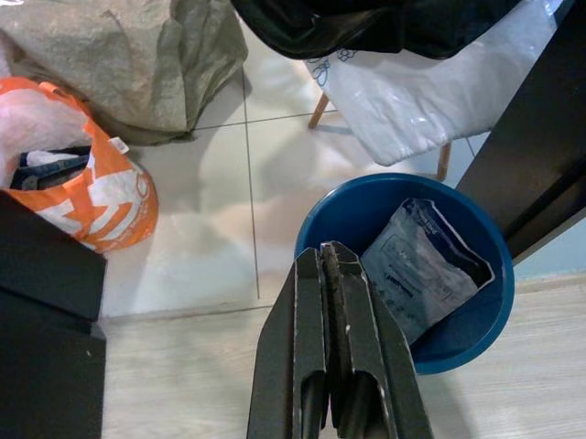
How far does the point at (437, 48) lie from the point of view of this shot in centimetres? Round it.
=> 53 centimeters.
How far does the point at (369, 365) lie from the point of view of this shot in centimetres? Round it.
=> 7 centimeters.
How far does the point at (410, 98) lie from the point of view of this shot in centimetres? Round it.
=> 65 centimeters.
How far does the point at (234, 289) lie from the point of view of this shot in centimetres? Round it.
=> 83 centimeters.
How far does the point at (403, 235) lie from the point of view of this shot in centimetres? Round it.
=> 66 centimeters.
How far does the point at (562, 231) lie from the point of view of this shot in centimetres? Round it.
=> 50 centimeters.
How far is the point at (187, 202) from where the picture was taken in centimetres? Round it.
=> 93 centimeters.
